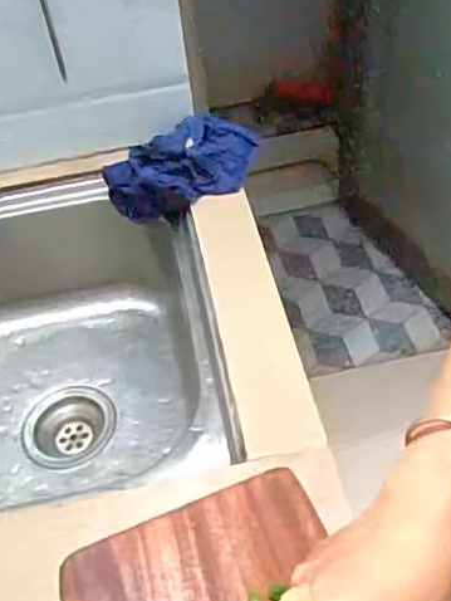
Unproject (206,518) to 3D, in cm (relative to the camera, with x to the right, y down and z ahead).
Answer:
(-1.3, 15.1, 51.0)

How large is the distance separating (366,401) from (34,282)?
35.87 inches

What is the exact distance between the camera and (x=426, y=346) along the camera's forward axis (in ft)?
5.401

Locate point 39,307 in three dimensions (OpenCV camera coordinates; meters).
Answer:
(-0.245, 0.008, 0.937)

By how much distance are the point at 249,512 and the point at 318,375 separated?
1117 millimetres

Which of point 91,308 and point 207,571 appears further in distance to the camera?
point 91,308

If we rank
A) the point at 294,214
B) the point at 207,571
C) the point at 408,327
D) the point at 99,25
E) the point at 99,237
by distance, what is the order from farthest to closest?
1. the point at 294,214
2. the point at 408,327
3. the point at 99,237
4. the point at 99,25
5. the point at 207,571

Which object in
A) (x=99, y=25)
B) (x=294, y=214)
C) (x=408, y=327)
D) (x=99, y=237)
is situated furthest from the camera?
(x=294, y=214)

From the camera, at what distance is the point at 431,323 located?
1668mm

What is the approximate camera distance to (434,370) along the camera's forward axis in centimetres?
162.9

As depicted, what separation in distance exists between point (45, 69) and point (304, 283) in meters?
1.081

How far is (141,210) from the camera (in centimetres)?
83.6

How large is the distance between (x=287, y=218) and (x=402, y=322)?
0.464 metres

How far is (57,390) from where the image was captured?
0.892m

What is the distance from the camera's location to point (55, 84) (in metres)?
0.838

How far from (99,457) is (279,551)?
38.1 cm

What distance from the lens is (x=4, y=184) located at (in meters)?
0.866

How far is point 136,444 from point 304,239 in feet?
3.899

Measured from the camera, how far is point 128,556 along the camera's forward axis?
500mm

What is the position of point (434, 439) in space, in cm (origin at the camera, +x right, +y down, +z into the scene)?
(10.4, 6.8, 35.9)

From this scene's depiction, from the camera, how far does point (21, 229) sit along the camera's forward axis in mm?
871

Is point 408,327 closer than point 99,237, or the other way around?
point 99,237

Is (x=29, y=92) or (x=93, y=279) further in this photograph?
(x=93, y=279)
